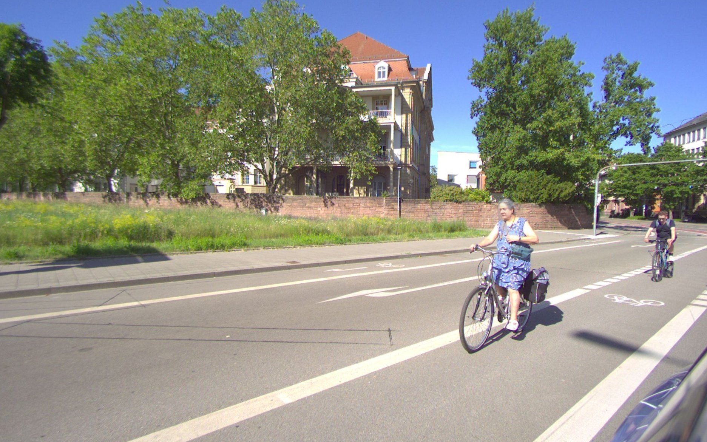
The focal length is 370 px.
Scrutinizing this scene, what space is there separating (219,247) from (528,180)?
29.6 m

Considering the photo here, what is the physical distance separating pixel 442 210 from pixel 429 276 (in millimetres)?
22602

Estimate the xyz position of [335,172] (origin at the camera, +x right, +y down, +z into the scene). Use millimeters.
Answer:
(-2110, -5611, 45123)

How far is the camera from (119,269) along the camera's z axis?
8.42 metres

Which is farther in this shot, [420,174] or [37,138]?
[420,174]

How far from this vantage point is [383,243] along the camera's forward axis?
15686 mm

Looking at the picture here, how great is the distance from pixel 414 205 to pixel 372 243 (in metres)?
15.9

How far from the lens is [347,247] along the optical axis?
14116 millimetres

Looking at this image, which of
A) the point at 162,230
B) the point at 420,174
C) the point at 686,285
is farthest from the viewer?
the point at 420,174

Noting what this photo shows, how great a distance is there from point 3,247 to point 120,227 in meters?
2.67

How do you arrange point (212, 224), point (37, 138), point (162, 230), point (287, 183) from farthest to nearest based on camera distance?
point (287, 183) → point (37, 138) → point (212, 224) → point (162, 230)

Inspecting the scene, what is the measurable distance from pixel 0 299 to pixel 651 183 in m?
96.4

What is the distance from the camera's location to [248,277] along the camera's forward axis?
28.3 feet

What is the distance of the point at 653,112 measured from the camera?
33.1 m

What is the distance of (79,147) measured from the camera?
1435 inches

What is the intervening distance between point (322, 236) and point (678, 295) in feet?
34.7

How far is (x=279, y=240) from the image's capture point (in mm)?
13962

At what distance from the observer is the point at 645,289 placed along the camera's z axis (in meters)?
7.76

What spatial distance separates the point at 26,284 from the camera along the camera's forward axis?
6.94 metres

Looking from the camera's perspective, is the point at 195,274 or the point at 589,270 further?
the point at 589,270

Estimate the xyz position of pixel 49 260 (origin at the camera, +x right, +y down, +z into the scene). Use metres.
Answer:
(-7.39, 0.91, 9.08)

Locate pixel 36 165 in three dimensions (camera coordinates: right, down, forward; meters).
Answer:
(-36.55, -6.18, 42.85)
